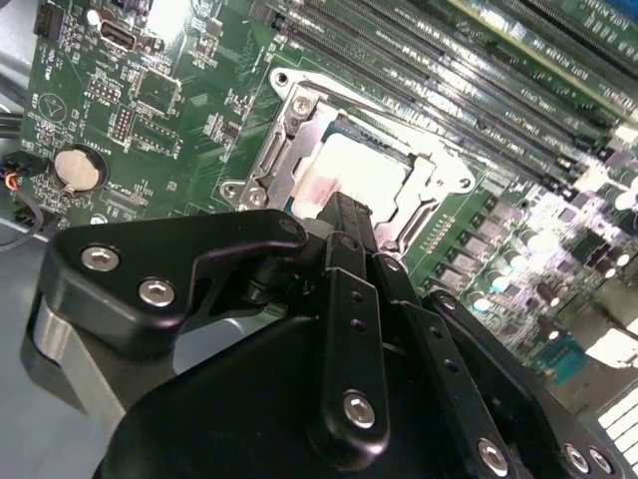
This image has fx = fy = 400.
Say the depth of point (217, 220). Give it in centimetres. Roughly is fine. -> Roughly 10 centimetres
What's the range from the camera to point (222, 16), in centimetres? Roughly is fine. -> Roughly 16 centimetres
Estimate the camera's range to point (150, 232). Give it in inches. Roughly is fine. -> Roughly 3 inches
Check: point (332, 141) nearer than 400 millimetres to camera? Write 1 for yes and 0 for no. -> 1
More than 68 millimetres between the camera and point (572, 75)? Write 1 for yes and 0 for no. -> 1
